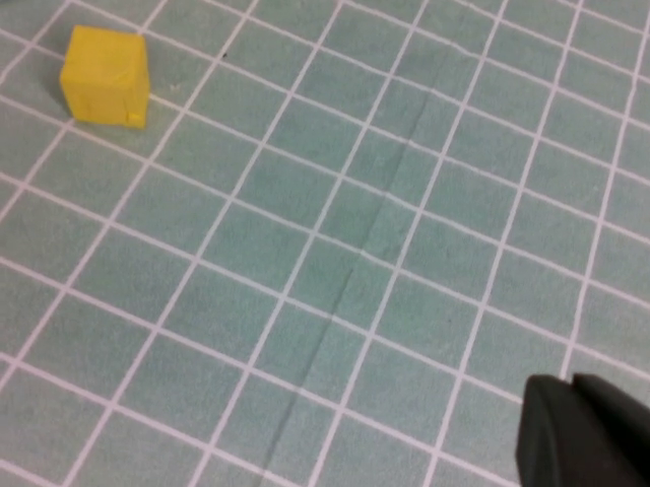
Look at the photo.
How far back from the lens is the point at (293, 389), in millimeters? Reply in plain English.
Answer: Seen from the camera, the point at (293, 389) lies at a depth of 297 mm.
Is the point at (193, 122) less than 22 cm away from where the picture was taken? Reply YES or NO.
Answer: NO.
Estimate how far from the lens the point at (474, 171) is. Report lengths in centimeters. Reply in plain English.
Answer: Along the camera's viewing axis, the point at (474, 171) is 36.3 cm out.
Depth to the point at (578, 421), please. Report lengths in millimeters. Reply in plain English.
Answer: The point at (578, 421) is at a depth of 94 mm.
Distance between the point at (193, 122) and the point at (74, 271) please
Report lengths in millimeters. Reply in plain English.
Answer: Measured in 3D, the distance from the point at (193, 122) to the point at (74, 271) is 107 mm.
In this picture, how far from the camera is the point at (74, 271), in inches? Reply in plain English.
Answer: The camera sees the point at (74, 271) at a depth of 12.1 in.
